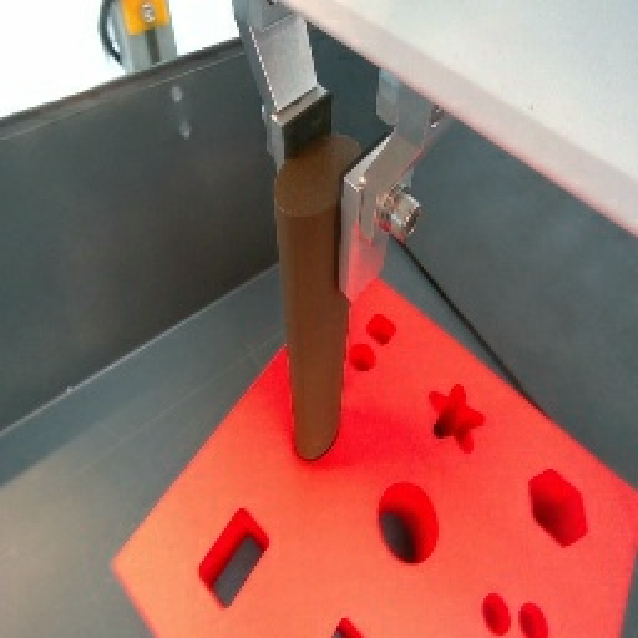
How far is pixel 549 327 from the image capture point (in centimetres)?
31.7

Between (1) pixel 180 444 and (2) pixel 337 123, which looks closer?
(1) pixel 180 444

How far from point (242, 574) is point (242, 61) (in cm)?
27.1

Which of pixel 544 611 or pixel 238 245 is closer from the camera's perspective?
pixel 544 611

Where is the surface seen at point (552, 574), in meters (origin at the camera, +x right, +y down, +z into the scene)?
(0.138, 0.110, 0.221)

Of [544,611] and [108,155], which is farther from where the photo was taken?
[108,155]

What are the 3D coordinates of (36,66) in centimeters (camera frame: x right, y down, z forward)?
(-25.3, -17.4, 35.4)

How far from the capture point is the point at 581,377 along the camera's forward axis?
0.30m

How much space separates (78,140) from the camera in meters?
0.25

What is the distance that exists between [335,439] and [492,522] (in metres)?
0.10

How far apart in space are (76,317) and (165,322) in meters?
0.07

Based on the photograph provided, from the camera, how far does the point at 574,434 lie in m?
0.30

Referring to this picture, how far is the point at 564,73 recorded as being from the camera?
60 mm

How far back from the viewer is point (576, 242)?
30.8cm

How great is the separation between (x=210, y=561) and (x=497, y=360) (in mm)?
263

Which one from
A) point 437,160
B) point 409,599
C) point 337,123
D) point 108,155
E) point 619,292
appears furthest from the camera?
point 437,160

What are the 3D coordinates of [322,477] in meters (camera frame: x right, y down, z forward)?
(0.007, 0.073, 0.238)

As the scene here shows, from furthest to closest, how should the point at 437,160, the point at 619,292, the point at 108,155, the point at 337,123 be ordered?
the point at 437,160 > the point at 337,123 > the point at 619,292 > the point at 108,155

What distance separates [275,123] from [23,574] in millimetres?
272

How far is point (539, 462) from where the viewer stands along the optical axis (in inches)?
9.87

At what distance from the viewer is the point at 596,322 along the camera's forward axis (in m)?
0.30

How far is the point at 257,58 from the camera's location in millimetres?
118

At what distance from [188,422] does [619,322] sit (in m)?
0.33
